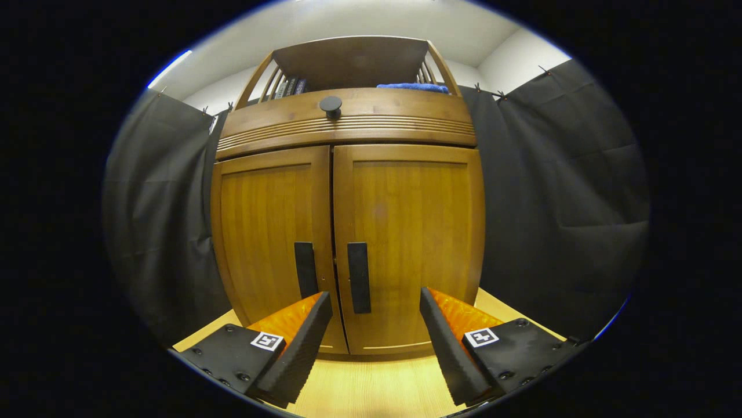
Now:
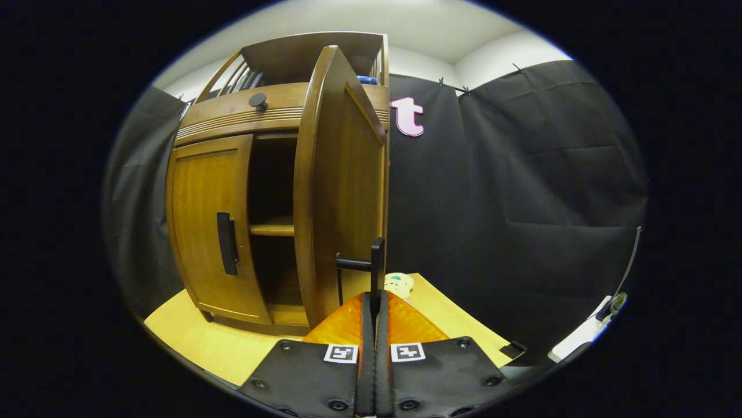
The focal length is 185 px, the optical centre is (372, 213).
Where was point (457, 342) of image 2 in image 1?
on the gripper
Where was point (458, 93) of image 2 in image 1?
[495, 98]
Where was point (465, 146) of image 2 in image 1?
[513, 152]
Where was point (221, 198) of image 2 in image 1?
[294, 218]
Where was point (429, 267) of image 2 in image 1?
[487, 278]
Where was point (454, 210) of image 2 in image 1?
[509, 219]
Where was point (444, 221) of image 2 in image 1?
[501, 231]
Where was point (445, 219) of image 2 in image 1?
[502, 228]
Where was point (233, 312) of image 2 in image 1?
hidden
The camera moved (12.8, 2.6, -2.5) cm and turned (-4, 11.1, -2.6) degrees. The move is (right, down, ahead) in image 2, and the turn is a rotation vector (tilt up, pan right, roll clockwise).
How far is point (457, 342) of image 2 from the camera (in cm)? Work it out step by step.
Same point in image 1: it moves with the camera, so can't triangulate
Estimated depth ≈ 5.7 cm
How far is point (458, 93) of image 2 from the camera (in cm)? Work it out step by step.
Same point in image 1: (495, 98)
Lens distortion: too large to triangulate
Estimated depth ≈ 102.1 cm
